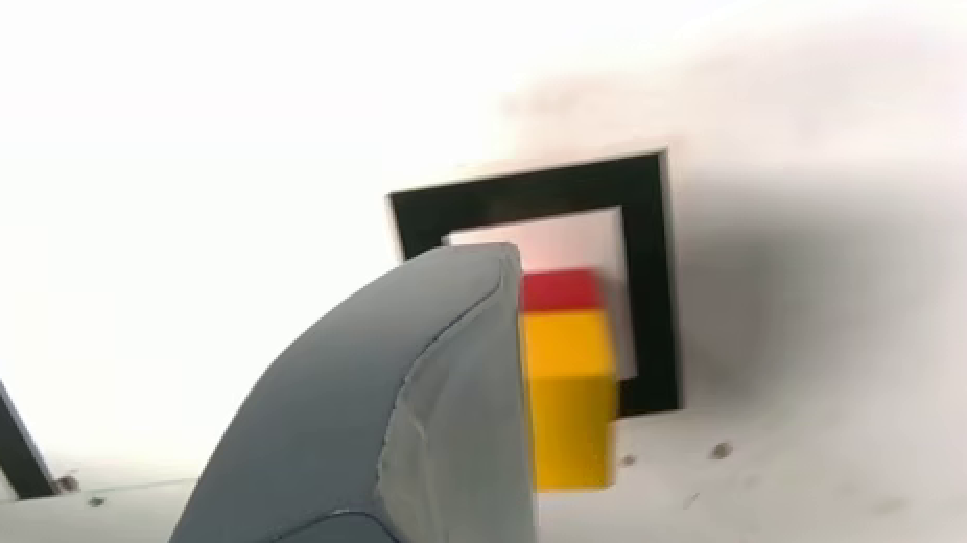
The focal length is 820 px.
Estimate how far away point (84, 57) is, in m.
0.27
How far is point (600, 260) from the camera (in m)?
0.30
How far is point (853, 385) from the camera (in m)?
0.32
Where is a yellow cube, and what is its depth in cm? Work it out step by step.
Position in the image: (569, 345)
Endpoints: (567, 311), (577, 488)
Size in the image = sqrt((577 - 567)^2 + (488 - 311)^2) = 177 px
Actual size ≈ 5.5 cm
Depth = focal length * actual size / size in the image = 820 * 5.5 / 177 = 25.5 cm
